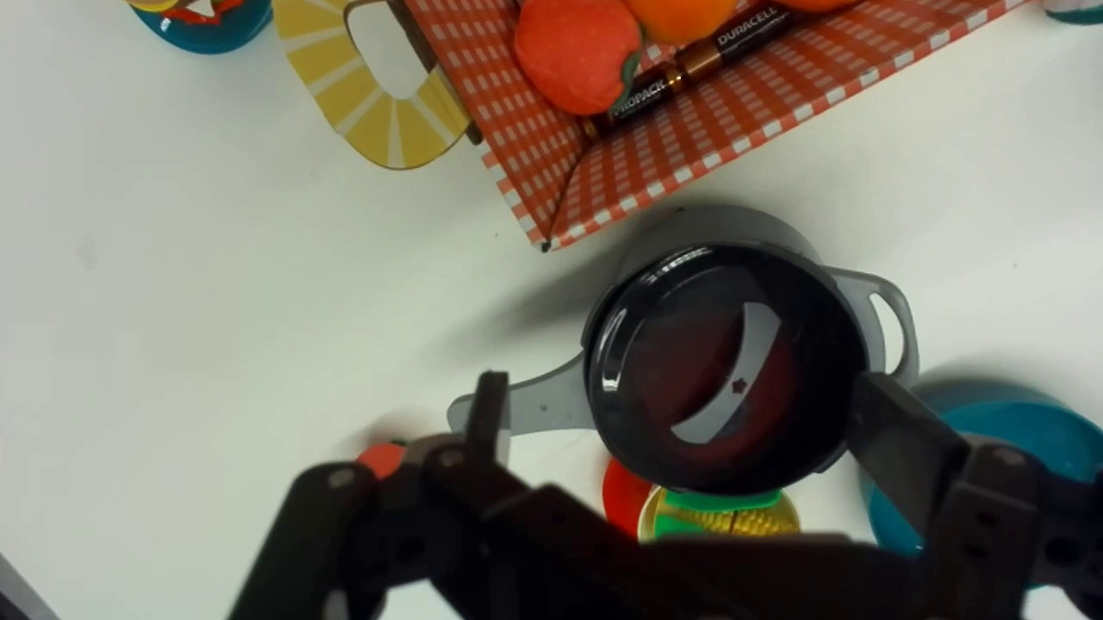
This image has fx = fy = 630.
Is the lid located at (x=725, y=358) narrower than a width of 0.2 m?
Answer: yes
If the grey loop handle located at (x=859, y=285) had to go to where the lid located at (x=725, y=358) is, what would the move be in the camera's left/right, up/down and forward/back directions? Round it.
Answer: left by 0.04 m; down by 0.03 m; forward by 0.02 m
